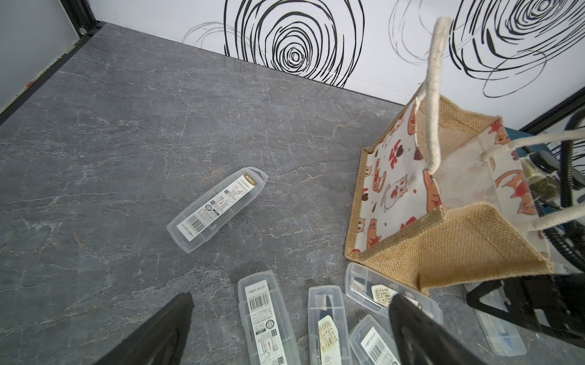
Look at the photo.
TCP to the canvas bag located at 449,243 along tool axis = 121mm
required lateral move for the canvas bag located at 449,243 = right
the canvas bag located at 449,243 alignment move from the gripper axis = right: 185mm / down: 77mm
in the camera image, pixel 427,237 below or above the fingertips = above
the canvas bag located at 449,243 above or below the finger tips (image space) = above
